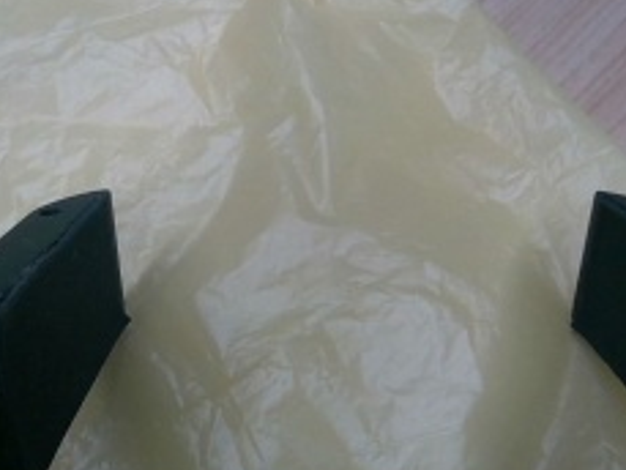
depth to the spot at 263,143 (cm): 11.9
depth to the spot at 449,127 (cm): 12.1
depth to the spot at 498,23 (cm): 13.3
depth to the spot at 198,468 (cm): 9.4
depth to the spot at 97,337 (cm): 8.6
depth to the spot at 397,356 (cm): 10.2
